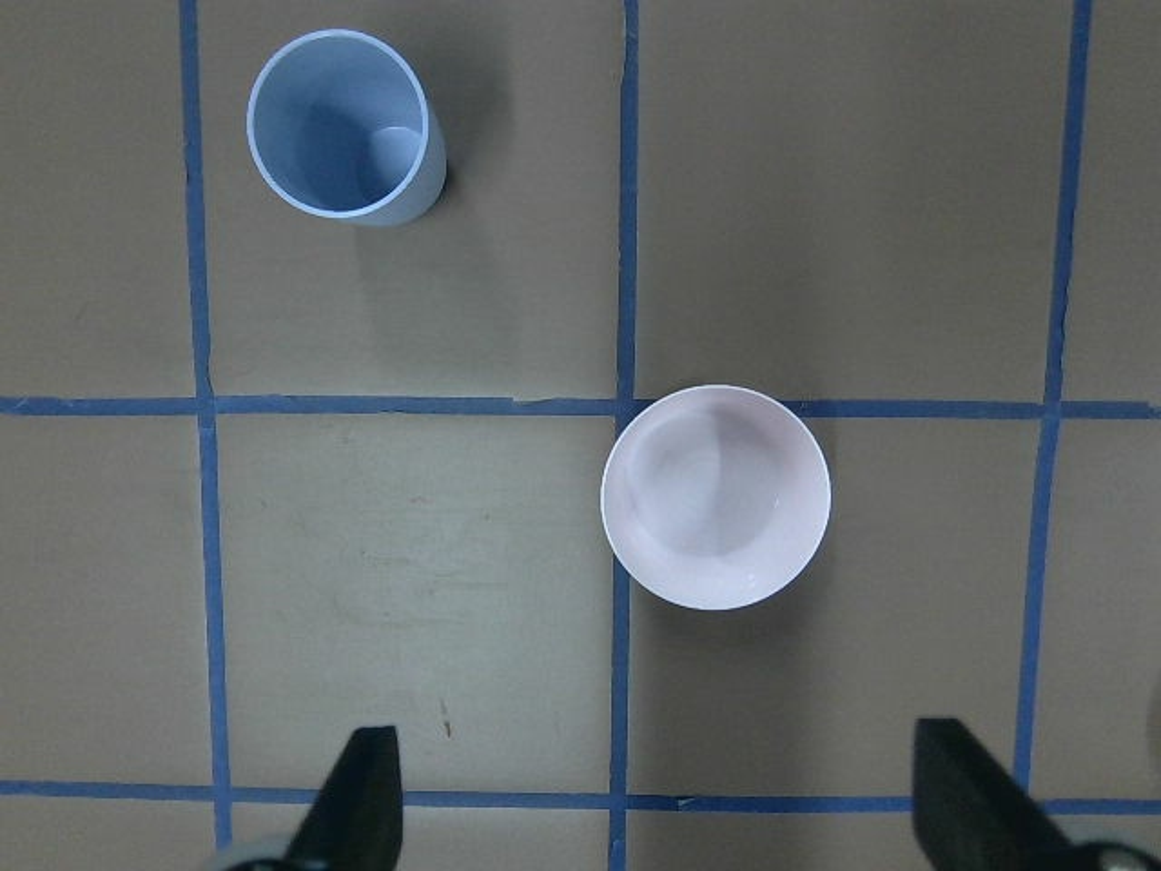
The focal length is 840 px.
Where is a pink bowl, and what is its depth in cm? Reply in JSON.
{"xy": [715, 494], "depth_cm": 48.3}
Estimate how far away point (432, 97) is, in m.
0.463
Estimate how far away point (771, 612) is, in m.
0.492
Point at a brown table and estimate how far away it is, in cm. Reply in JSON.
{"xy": [418, 601], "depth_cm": 49.5}
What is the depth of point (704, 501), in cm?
48.4
